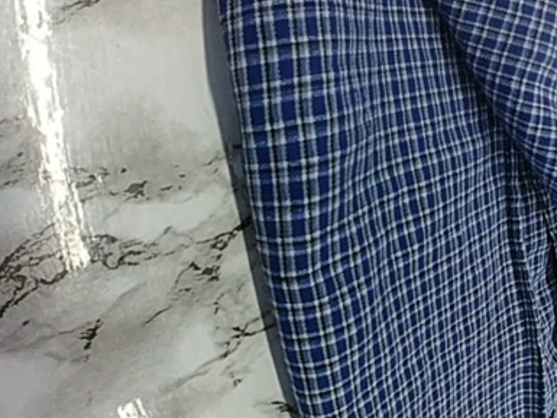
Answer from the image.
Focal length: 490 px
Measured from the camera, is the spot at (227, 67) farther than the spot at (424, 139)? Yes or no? no
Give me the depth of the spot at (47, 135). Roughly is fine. 10 cm
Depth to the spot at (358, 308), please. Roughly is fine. 13 cm
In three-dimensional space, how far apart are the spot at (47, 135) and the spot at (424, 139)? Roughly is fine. 11 cm
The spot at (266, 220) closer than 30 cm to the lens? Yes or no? yes
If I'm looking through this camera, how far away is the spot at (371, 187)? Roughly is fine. 14 cm
